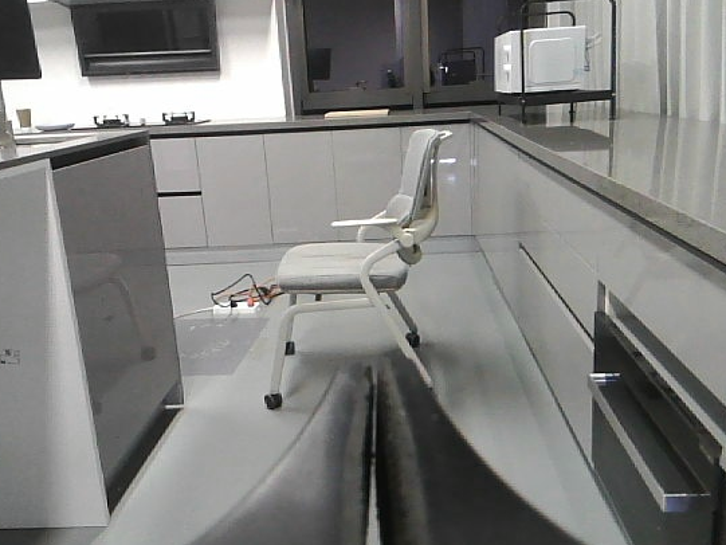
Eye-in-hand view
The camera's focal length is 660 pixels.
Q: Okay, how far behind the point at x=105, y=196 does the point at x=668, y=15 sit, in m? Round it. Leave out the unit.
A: 0.8
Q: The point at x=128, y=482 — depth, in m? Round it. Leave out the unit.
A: 1.8
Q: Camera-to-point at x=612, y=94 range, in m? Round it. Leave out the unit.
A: 2.6
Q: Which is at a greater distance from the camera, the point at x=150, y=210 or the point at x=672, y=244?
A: point at x=150, y=210
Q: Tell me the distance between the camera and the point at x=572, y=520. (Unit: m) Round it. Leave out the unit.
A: 1.6
